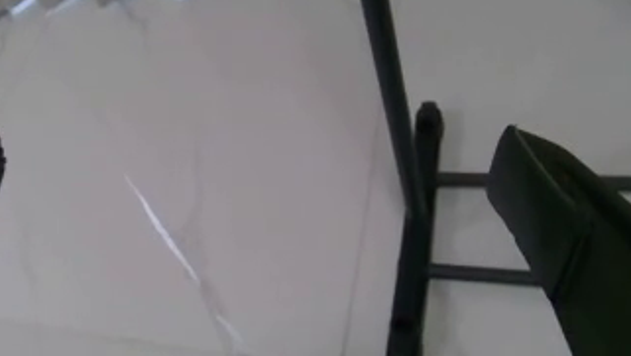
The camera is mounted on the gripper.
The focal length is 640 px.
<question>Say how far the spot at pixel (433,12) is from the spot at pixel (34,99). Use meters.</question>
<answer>The distance is about 0.792m.</answer>
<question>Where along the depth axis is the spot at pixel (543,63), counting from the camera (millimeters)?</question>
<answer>Estimated at 1044mm.</answer>
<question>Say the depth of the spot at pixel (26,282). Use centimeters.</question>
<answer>The camera is 99.3cm from the spot at pixel (26,282).</answer>
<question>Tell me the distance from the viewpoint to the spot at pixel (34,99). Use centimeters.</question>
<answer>It's about 124.5cm away.</answer>
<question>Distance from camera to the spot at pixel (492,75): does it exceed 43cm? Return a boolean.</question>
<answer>true</answer>
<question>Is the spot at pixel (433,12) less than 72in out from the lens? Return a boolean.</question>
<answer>true</answer>
